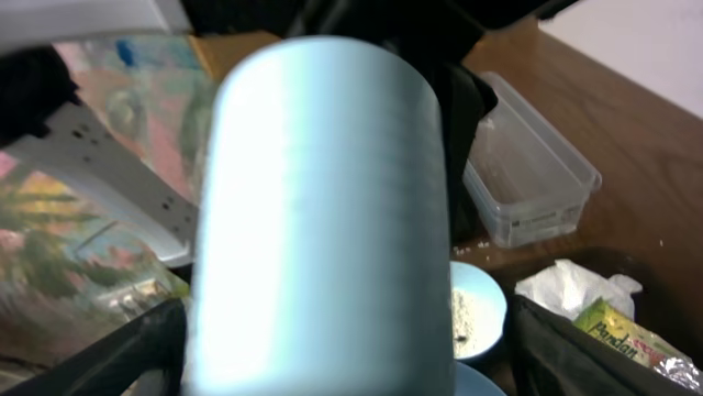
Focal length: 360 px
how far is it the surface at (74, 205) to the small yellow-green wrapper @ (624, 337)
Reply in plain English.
About 1289 millimeters apart.
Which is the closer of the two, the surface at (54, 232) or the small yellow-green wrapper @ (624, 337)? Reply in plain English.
Going with the small yellow-green wrapper @ (624, 337).
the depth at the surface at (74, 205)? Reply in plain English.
About 1038 millimeters from the camera.
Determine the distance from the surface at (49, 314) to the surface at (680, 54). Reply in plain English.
Just about 1953 millimeters.
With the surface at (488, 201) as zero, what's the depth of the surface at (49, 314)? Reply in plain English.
The gap is 878 millimeters.
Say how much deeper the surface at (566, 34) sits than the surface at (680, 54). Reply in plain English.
Around 248 millimeters deeper.
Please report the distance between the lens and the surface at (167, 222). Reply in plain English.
It's about 395 millimeters away.
